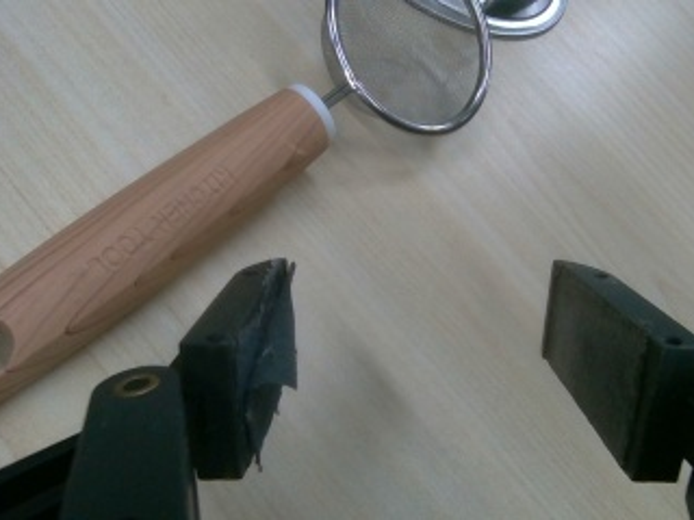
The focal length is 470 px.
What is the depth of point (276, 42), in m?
0.177
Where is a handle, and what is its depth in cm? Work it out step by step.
Location: (109, 261)
Opposite edges: (78, 221), (137, 304)
Apparent span = sqrt((137 - 78)**2 + (304 - 221)**2) = 102 px
Actual span ~ 2.6 cm
Depth = focal length * actual span / apparent span = 470 * 2.6 / 102 = 12.0 cm
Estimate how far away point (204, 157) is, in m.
0.132
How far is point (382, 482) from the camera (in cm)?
13.6
